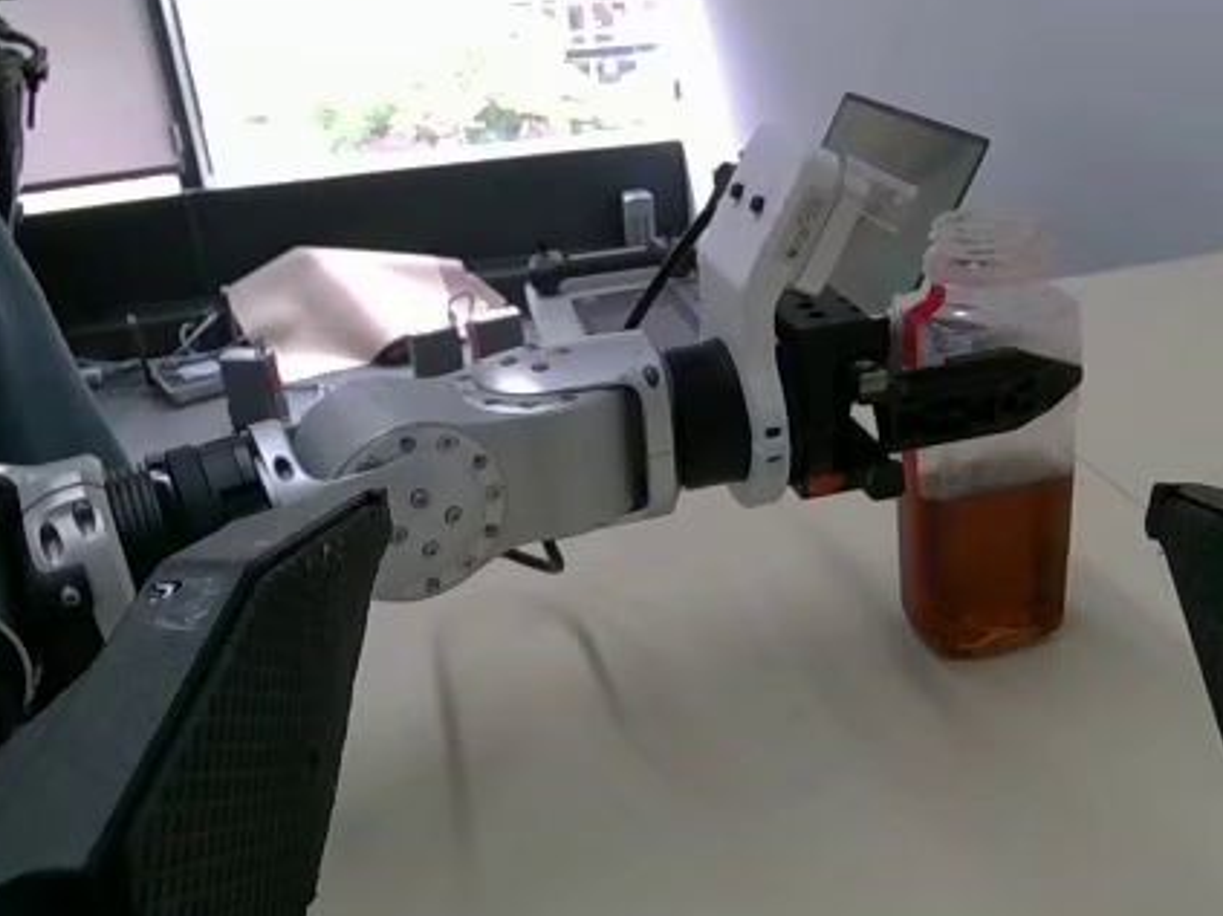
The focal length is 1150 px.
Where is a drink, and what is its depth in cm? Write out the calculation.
Location: (981, 553)
Opposite edges: (904, 574), (1065, 563)
Size in the image = sqrt((1065 - 904)^2 + (574 - 563)^2) = 161 px
Actual size ≈ 5.8 cm
Distance from the camera = focal length * actual size / size in the image = 1150 * 5.8 / 161 = 41.4 cm
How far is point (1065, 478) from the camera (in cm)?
39.9
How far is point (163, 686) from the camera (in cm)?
6.5
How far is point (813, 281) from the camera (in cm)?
35.5
